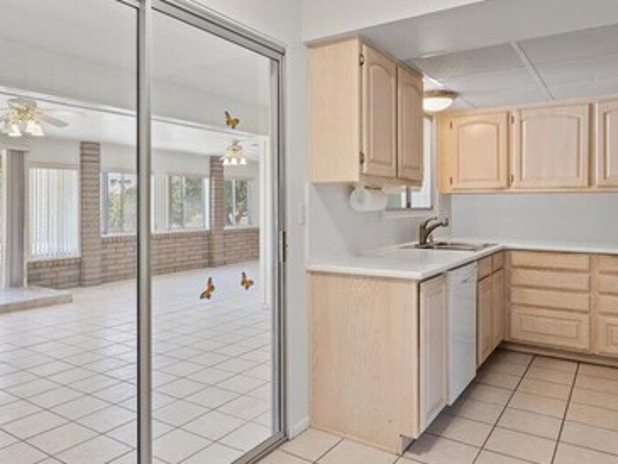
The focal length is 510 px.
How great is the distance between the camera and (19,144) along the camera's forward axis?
1.60 meters

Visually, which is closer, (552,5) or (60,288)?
(60,288)

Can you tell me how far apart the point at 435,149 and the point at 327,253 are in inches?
94.4

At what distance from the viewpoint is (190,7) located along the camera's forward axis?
2017 millimetres

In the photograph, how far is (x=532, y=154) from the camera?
4.53m

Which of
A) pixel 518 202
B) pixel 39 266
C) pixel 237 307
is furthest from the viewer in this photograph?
pixel 518 202

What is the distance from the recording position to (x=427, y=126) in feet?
15.8

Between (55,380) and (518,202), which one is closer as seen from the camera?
(55,380)

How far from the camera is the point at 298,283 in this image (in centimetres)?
278

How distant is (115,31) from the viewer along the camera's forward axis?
183 centimetres

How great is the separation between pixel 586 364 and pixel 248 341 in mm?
2806

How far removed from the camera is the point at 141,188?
6.23 ft

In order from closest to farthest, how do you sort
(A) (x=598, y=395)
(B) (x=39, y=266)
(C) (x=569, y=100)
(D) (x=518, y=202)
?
1. (B) (x=39, y=266)
2. (A) (x=598, y=395)
3. (C) (x=569, y=100)
4. (D) (x=518, y=202)

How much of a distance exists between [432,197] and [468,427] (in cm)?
243

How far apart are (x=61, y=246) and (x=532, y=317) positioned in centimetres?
366

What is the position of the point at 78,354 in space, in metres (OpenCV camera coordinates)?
(-0.84, 0.44, 1.83)

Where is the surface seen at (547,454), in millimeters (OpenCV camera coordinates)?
(1156, 1075, 2641)

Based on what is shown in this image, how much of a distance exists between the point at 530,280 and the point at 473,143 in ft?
4.46

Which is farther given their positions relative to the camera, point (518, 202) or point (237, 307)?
point (518, 202)

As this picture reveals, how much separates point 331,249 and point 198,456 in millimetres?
1321

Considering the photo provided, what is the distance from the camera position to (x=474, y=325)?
3413 millimetres

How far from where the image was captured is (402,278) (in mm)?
2560

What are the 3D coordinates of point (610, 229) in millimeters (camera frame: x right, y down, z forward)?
(2878, -44, 5053)
